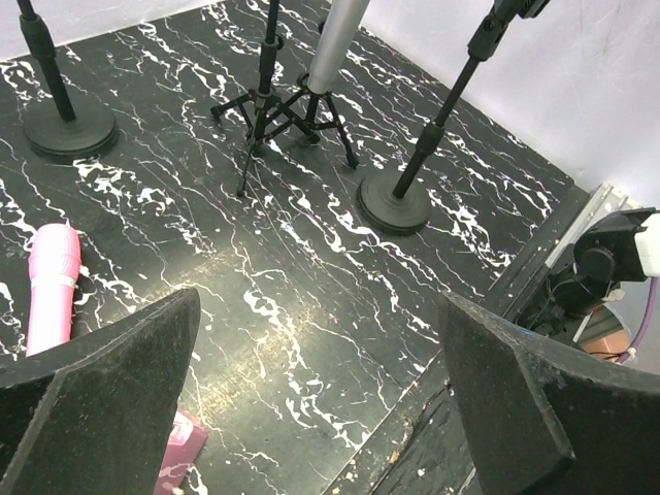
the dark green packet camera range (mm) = dark green packet not found
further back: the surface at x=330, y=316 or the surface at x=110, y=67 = surface at x=110, y=67
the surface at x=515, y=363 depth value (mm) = 91
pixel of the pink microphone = x=52, y=290
